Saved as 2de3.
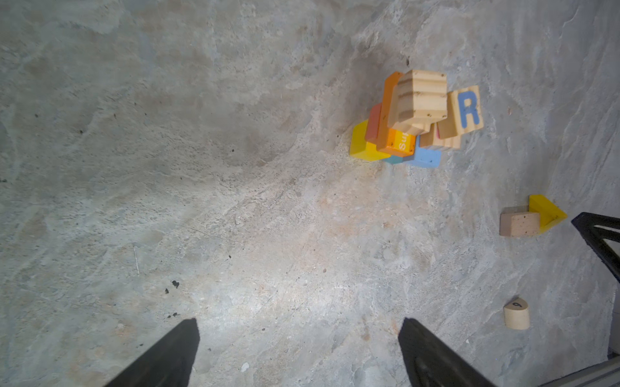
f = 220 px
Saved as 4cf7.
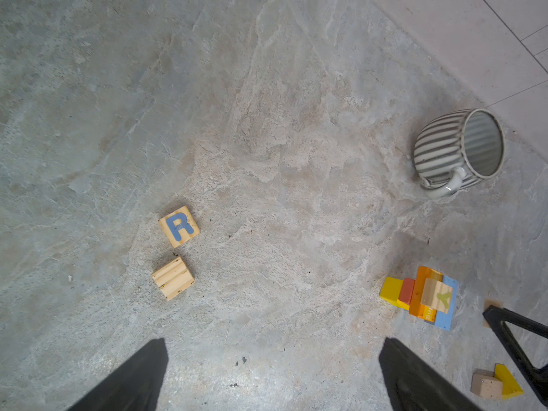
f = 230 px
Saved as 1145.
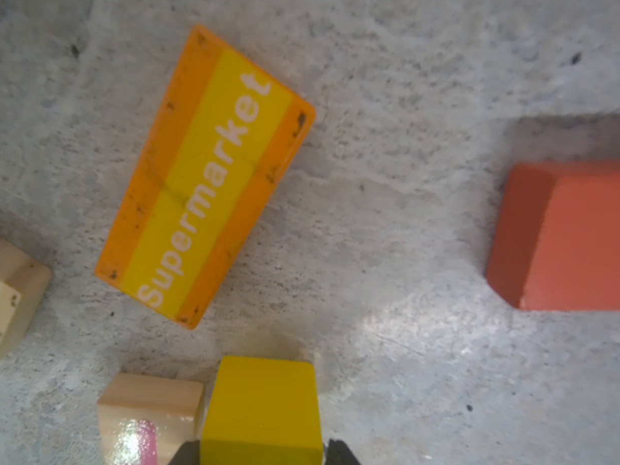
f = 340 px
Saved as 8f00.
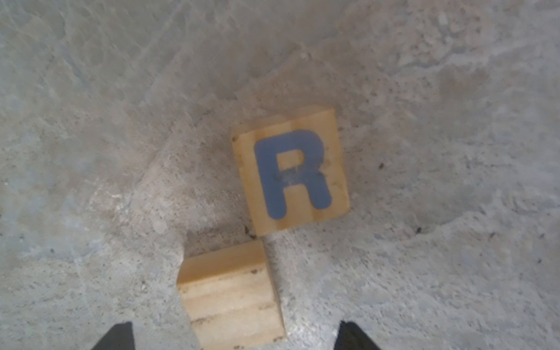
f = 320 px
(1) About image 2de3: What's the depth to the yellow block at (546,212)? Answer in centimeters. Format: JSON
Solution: {"value_cm": 31.0}
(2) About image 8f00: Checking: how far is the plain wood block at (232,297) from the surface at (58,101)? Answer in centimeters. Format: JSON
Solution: {"value_cm": 8.1}
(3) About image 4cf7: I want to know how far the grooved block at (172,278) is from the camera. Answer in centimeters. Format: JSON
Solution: {"value_cm": 22.2}
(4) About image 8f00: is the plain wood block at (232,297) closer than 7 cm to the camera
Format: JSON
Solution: {"value": false}
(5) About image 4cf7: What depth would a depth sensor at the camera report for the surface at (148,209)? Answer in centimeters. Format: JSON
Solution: {"value_cm": 23.3}
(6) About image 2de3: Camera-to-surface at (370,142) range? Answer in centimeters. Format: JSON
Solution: {"value_cm": 20.2}
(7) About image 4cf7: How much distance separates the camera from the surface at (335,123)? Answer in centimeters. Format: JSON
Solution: {"value_cm": 32.0}
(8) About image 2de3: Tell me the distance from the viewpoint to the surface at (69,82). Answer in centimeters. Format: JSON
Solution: {"value_cm": 16.1}
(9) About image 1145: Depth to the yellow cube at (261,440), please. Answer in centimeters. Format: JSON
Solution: {"value_cm": 7.7}
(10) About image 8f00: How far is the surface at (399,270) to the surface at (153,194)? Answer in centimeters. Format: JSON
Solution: {"value_cm": 9.2}
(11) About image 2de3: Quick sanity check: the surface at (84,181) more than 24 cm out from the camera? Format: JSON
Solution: {"value": false}
